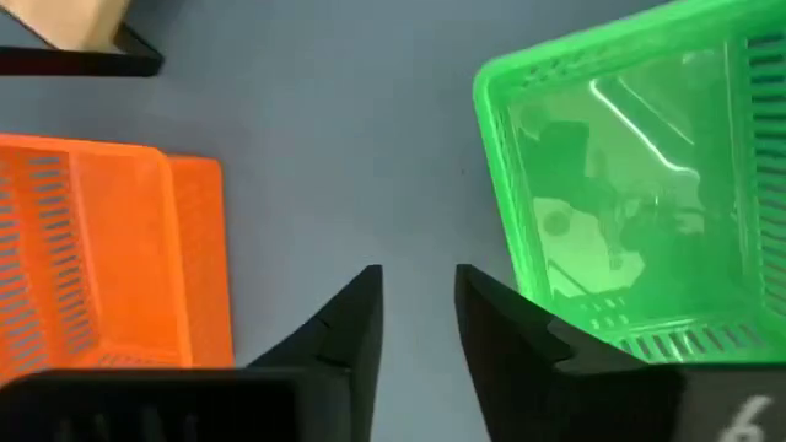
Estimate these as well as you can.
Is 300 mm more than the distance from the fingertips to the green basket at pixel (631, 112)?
Yep
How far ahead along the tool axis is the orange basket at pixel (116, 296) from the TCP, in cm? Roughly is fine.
11
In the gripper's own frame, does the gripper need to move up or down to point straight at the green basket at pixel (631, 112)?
up
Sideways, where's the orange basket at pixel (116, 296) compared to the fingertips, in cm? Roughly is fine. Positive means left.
18
